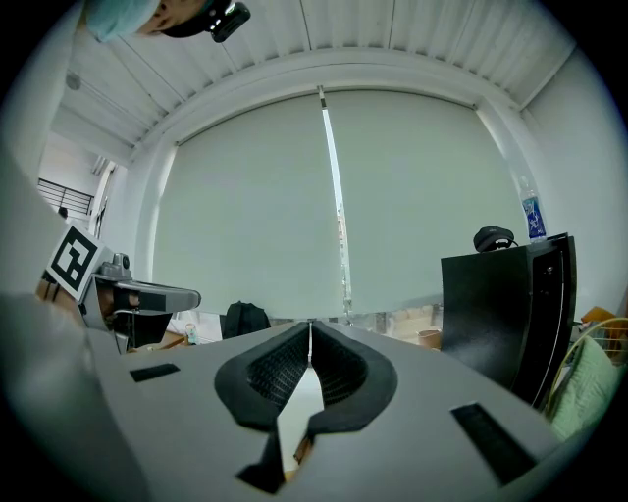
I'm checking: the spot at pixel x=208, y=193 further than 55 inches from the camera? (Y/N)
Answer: N
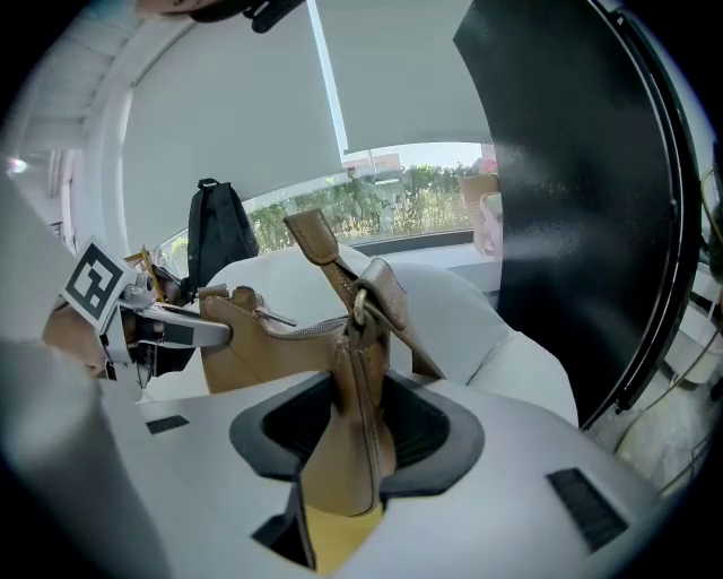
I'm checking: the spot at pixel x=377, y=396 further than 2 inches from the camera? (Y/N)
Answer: Y
